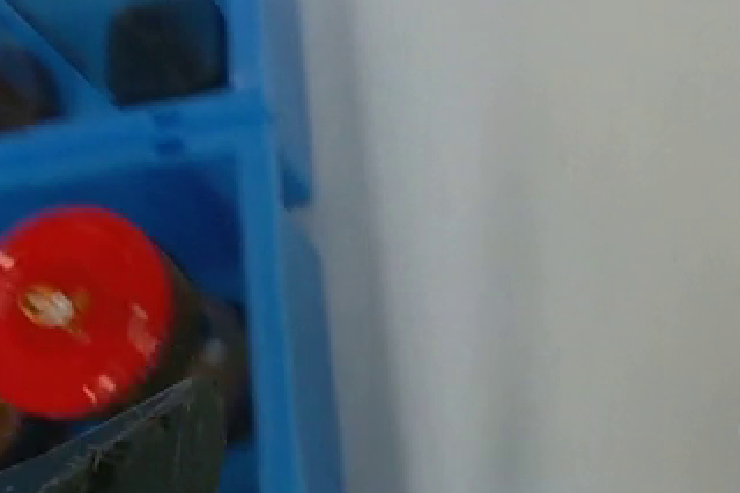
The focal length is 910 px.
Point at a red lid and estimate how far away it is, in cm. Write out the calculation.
Position in the image: (70, 302)
Edges: (4, 399), (133, 227)
Size in the image = sqrt((133 - 4)^2 + (399 - 227)^2) = 215 px
True size ≈ 6.4 cm
Depth = focal length * true size / size in the image = 910 * 6.4 / 215 = 27.1 cm
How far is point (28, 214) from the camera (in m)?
0.34
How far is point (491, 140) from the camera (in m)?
0.43
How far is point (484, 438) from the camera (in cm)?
39.0
